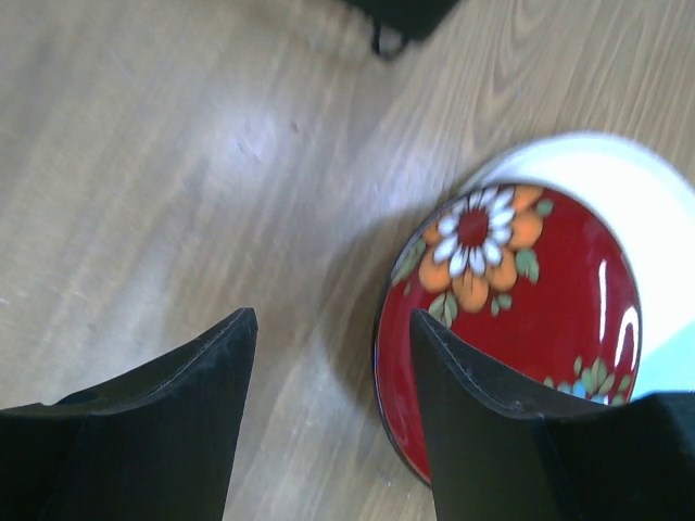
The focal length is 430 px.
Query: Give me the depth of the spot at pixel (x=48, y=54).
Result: ~18.6 cm
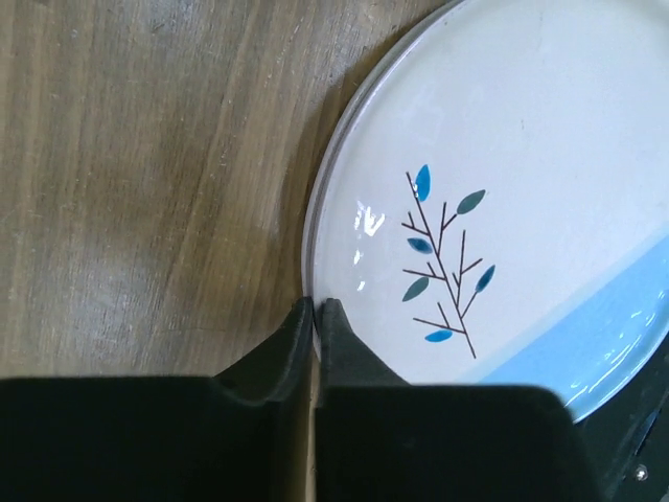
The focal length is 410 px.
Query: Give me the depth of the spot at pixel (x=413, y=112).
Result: ~14.5 cm
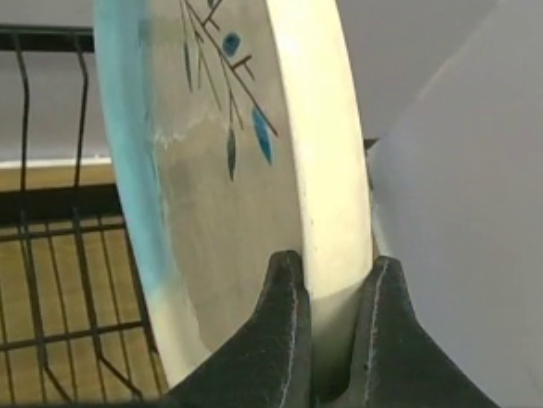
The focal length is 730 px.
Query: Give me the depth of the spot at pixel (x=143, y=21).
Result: ~26.0 cm
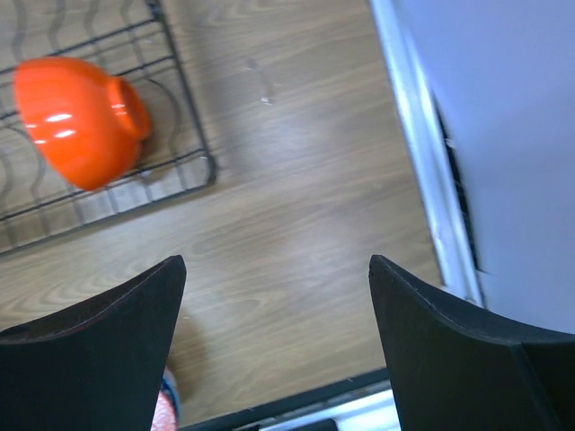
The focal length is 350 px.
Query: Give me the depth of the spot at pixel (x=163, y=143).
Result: ~36.0 cm
